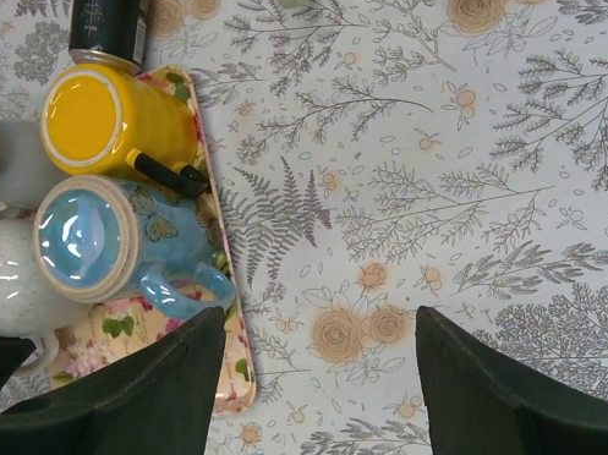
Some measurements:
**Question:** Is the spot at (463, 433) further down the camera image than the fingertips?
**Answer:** Yes.

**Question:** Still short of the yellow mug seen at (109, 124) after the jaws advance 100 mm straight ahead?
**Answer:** Yes.

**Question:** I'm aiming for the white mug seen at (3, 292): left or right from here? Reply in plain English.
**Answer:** Compared with the jaws, the white mug seen at (3, 292) is off to the left.

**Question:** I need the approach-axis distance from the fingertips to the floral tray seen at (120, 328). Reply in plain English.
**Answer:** In the pointing direction, the distance still to close between the jaws and the floral tray seen at (120, 328) is 149 mm.

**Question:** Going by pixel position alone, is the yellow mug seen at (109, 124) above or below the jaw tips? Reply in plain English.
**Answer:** In the 2D image, the yellow mug seen at (109, 124) is above the jaw tips.

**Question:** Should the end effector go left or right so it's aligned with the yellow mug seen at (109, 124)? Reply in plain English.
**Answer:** Aligning the TCP with the yellow mug seen at (109, 124) requires a shift to the left.

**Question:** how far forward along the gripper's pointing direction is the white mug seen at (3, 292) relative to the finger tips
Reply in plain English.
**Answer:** In the gripper's forward direction, the gap from the tips to the white mug seen at (3, 292) measures 129 mm.

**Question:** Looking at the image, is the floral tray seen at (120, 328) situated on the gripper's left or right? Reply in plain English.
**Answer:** Relative to the gripper, the floral tray seen at (120, 328) is on the left.

